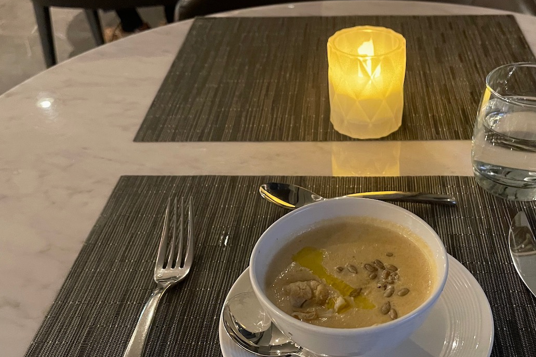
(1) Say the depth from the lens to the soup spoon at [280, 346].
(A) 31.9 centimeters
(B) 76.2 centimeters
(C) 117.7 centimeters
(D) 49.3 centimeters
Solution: D
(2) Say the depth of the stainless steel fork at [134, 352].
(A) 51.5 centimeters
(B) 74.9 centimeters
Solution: A
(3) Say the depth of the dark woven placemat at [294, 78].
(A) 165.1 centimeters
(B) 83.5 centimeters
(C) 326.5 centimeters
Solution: B
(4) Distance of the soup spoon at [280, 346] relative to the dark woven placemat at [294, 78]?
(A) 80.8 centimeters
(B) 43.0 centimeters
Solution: B
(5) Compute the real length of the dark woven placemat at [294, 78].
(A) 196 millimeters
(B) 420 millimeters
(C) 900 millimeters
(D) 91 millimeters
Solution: B
